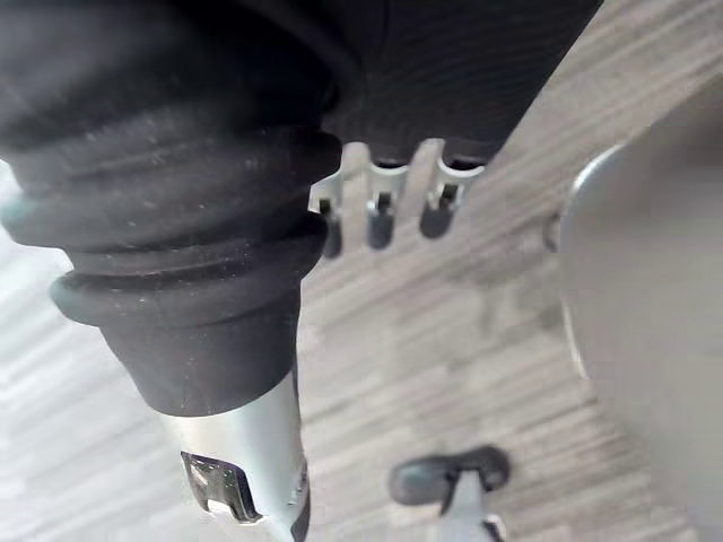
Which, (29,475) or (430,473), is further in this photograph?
(29,475)

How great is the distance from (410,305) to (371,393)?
0.155 m

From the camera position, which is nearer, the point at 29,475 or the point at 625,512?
the point at 625,512

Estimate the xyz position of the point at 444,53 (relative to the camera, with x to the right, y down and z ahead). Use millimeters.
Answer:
(20, -50, 73)

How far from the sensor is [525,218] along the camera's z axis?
0.506m

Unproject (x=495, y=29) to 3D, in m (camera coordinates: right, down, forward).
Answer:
(0.030, -0.054, 0.071)

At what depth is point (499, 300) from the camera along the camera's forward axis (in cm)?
51.1

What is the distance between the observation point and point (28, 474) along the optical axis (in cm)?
69.5

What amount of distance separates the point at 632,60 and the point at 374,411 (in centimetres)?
65.0

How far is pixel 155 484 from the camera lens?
0.628 metres

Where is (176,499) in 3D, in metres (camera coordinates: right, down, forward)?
(-0.320, 0.393, 0.617)

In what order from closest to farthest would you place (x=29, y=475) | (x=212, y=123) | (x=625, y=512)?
(x=212, y=123) → (x=625, y=512) → (x=29, y=475)

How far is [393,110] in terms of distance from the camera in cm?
9.3

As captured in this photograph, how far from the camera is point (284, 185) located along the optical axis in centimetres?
5.3

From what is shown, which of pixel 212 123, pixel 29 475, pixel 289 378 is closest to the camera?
pixel 212 123

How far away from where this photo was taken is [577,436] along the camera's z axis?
484 millimetres

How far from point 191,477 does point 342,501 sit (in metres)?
0.565

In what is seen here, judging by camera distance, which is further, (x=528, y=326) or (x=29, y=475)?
(x=29, y=475)

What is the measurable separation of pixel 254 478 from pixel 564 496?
584 millimetres

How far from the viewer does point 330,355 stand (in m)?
0.560

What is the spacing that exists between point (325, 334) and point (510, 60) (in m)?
0.508

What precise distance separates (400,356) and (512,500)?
0.857ft

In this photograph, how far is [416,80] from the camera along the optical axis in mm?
83
